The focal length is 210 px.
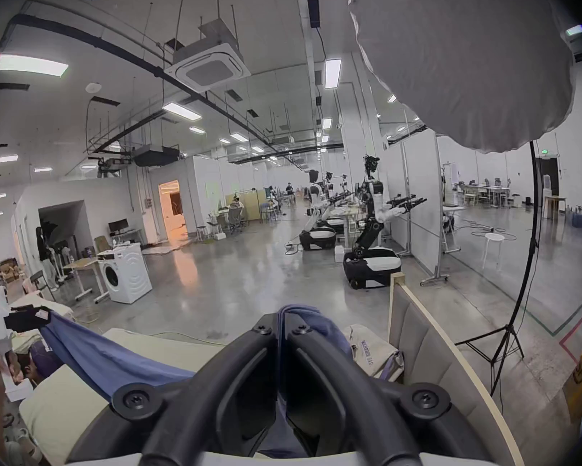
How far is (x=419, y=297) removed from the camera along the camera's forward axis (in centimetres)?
189.4

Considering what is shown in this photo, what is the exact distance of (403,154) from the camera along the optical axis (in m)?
2.641

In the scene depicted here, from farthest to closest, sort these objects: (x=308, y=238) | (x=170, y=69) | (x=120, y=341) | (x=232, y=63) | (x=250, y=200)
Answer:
(x=250, y=200), (x=308, y=238), (x=232, y=63), (x=170, y=69), (x=120, y=341)

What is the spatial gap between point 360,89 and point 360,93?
0.152 meters

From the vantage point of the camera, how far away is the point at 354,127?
5.189 m

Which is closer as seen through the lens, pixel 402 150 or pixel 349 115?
pixel 402 150

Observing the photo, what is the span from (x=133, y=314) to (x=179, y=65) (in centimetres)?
353.3

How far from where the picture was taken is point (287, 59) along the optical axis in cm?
436.6

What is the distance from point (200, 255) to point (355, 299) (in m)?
4.002

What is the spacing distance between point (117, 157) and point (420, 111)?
28.035 feet

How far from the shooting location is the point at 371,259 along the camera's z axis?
2.307 meters

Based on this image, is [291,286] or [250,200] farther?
[250,200]

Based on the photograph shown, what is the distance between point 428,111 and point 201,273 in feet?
12.918

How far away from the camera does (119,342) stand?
3.172 feet

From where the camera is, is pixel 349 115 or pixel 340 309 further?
pixel 349 115

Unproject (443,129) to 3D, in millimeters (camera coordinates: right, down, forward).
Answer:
(577, -382, 569)

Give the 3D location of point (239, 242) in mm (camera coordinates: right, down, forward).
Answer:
(-1428, 278, 5585)

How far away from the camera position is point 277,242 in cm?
503.8

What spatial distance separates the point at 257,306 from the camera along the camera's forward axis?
2.315m

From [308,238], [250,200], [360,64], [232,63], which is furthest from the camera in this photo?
[250,200]

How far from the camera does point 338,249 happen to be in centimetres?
344.7

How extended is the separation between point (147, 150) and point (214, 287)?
5409mm

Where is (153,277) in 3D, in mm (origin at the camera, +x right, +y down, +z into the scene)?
(-2805, 933, 3532)
